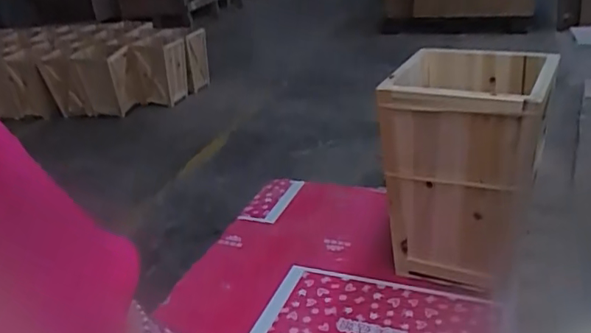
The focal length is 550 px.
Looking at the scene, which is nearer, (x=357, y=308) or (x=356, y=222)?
(x=357, y=308)

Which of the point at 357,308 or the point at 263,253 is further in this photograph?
the point at 263,253

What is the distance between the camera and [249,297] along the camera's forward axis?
104.2 centimetres

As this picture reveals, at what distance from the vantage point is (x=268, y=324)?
969mm

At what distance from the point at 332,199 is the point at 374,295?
33.2 cm

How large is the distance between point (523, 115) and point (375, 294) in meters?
0.427

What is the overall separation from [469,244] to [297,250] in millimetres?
374

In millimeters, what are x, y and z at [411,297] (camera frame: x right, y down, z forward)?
(209, 235, 983)

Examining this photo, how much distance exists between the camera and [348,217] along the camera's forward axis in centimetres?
123.2

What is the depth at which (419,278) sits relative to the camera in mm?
1011

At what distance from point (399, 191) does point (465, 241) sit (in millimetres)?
142

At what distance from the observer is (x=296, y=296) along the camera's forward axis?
1.019 meters

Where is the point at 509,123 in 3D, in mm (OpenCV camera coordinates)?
(317, -64, 809)

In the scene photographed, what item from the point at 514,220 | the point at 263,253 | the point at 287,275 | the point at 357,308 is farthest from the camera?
the point at 263,253

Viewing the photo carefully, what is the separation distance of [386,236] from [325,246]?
13.4 centimetres

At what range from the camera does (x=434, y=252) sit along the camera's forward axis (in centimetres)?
98.6

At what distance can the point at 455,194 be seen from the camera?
90.3 centimetres

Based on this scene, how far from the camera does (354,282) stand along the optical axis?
41.00 inches

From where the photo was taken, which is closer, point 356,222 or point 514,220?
point 514,220

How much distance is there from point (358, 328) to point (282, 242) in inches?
13.07

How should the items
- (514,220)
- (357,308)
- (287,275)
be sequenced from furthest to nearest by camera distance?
1. (287,275)
2. (357,308)
3. (514,220)

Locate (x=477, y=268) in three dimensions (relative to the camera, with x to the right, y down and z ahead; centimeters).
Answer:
(31.7, 17.8, 95.6)

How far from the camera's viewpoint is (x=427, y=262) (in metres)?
0.998
